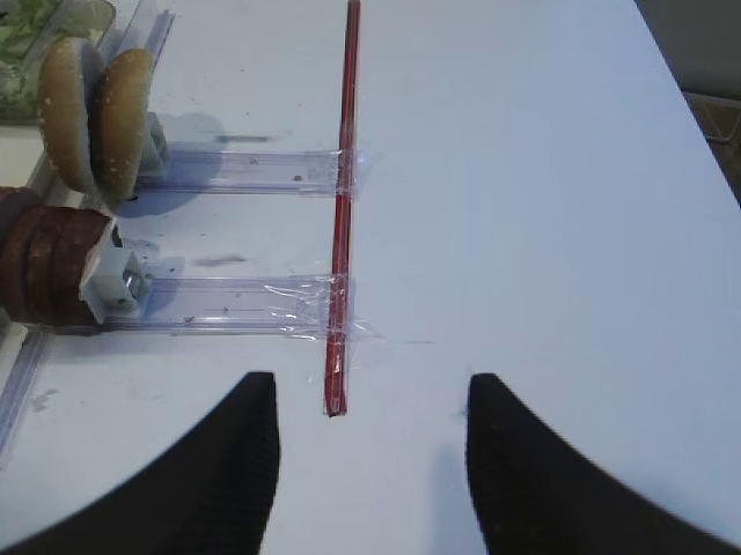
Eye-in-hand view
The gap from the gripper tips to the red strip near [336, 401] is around 21 millimeters.
